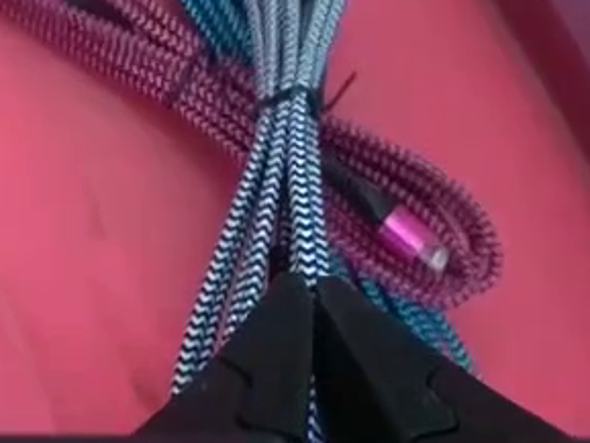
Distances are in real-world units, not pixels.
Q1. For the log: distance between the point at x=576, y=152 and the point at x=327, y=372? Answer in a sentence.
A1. A string stretched from the point at x=576, y=152 to the point at x=327, y=372 would measure 0.137 m.

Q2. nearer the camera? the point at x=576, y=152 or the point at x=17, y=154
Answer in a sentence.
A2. Weighing the point at x=576, y=152 against the point at x=17, y=154 for camera distance, the nearer is the point at x=17, y=154.

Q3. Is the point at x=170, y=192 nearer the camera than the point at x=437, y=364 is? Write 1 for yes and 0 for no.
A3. 0

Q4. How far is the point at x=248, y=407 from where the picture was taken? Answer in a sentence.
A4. In camera coordinates, the point at x=248, y=407 has a depth of 0.064 m.

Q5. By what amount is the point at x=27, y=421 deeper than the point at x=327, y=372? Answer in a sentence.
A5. The point at x=27, y=421 is more remote from the camera than the point at x=327, y=372 by 0.066 m.

